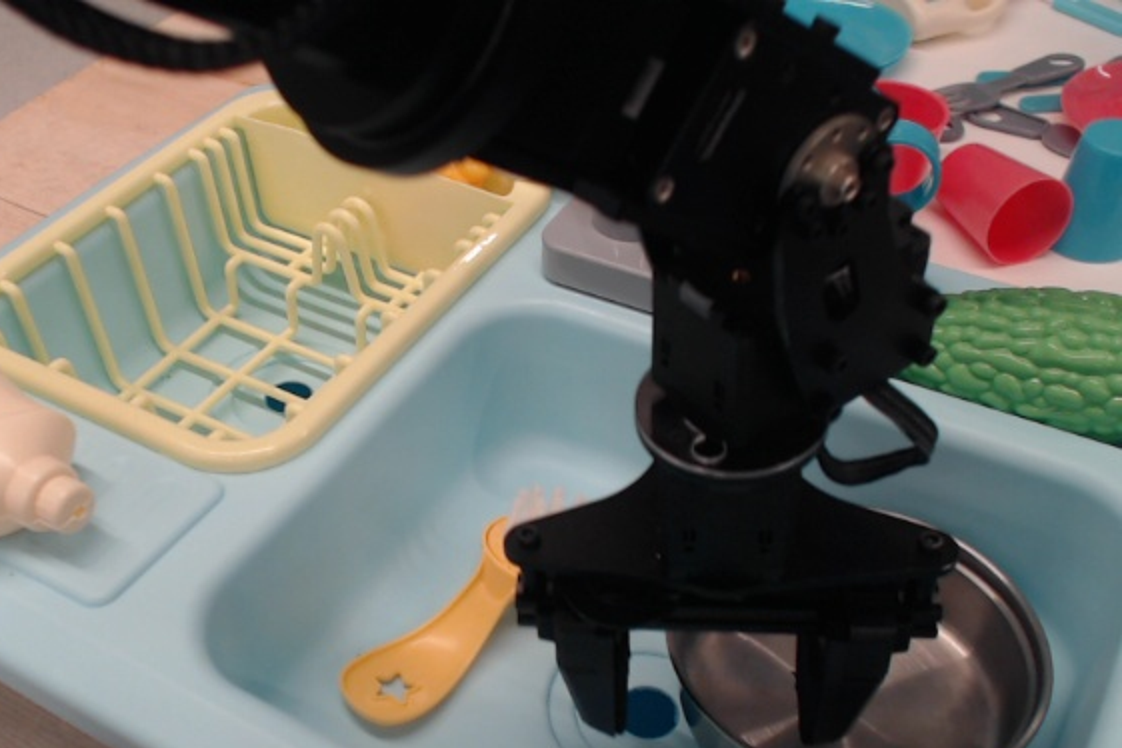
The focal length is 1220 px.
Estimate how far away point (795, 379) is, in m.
0.220
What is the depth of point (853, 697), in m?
0.296
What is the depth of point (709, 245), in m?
0.188
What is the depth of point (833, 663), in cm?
28.6
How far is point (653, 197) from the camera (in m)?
0.175
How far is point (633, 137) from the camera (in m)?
0.177
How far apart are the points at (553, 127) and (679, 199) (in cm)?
2.4
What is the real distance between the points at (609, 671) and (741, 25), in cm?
17.2
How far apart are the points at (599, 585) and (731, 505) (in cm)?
4.8
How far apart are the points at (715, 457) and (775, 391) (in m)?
0.018
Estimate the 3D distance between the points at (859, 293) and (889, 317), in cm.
1.1
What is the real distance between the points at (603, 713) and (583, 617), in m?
0.038
